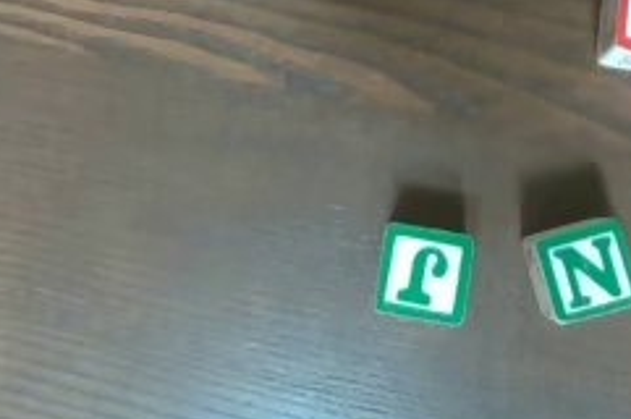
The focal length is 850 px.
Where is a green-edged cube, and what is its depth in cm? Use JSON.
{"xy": [425, 276], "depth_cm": 28.6}
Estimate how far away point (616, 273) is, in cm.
28.2
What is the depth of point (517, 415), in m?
0.306
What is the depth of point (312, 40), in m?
0.334
